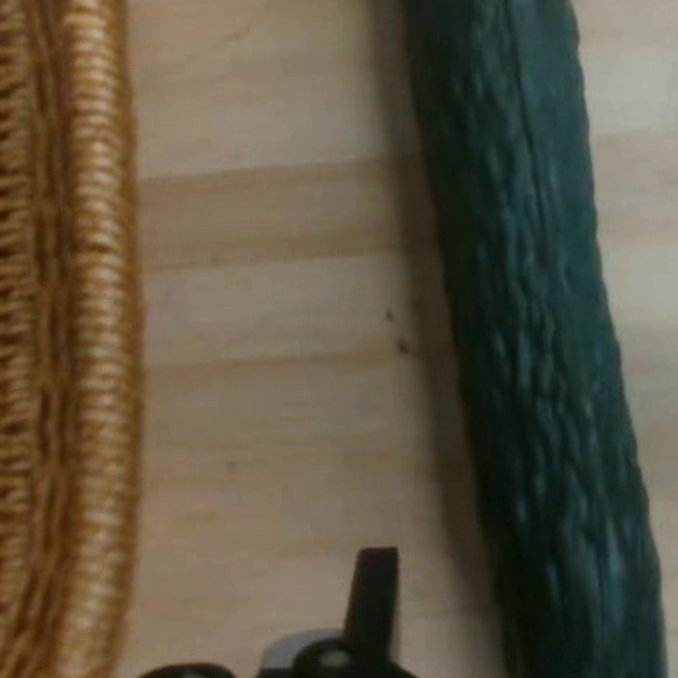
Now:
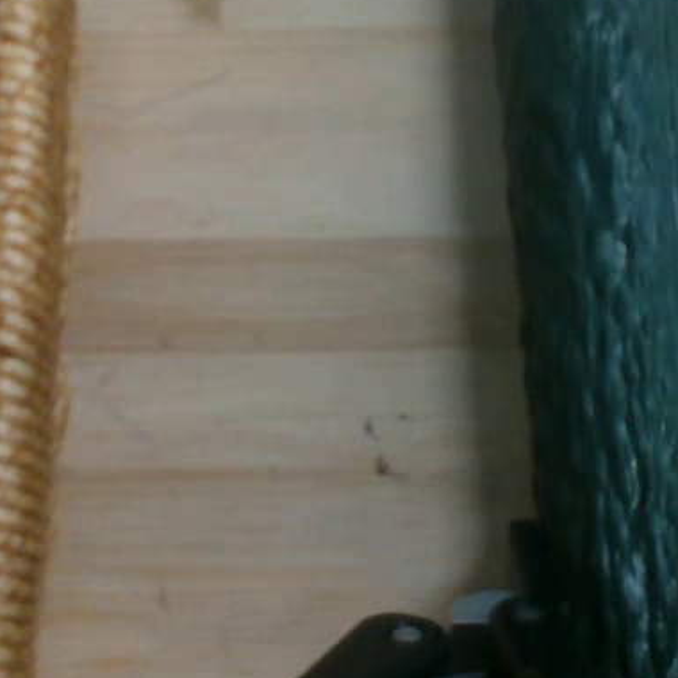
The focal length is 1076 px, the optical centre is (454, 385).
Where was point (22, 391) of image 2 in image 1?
[118, 277]
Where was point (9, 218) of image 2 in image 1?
[96, 148]
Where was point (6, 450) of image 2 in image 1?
[110, 321]
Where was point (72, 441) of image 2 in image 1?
[149, 344]
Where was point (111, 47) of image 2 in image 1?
[150, 15]
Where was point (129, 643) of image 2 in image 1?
[210, 500]
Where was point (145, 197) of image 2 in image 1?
[189, 138]
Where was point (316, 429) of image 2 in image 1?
[346, 319]
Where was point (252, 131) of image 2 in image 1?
[273, 75]
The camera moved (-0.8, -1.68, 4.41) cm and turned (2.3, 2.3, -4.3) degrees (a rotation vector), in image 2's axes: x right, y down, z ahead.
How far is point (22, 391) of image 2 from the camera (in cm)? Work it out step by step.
Same point in image 1: (118, 277)
Lens distortion: small
Corrected for the turn = (118, 277) rotated by (-2.3, -2.3, 4.3) degrees = (79, 293)
Disparity in y = 293 - 391 = -98 px
Pixels from centre = 293 - 385 = -92 px
Depth = (focal length · move down - pixels from centre · move ahead) / disparity = (1076 · (-1.68) - (-92) · 4.41) / (-98) = (-1807.68 - (-405.72)) / (-98) = -1401.96 / (-98) = 14.3 cm
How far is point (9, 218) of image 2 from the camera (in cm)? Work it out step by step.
Same point in image 1: (96, 148)
Lens distortion: small
Corrected for the turn = (96, 148) rotated by (-2.3, -2.3, 4.3) degrees = (68, 162)
Disparity in x = 68 - 9 = 59 px
Pixels from centre = 68 - 454 = -386 px
Depth = (focal length · move right - pixels from centre · move ahead) / disparity = (1076 · (-0.8) - (-386) · 4.41) / 59 = (-860.8 - (-1702.26)) / 59 = 841.46 / 59 = 14.3 cm
